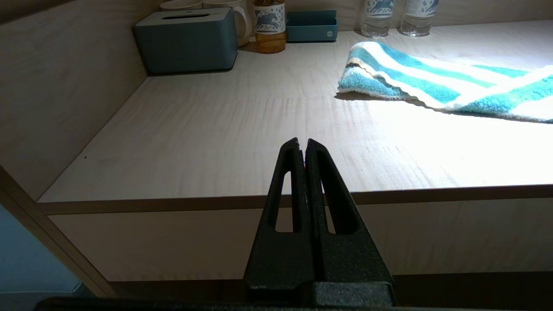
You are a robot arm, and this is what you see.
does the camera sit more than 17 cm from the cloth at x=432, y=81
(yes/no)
Yes
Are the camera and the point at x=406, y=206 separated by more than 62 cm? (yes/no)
No
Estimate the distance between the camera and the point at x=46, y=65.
About 30.7 cm
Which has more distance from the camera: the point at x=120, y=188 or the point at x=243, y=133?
The point at x=243, y=133
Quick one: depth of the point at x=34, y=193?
About 28.7 cm
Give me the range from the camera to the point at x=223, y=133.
About 37.0 cm
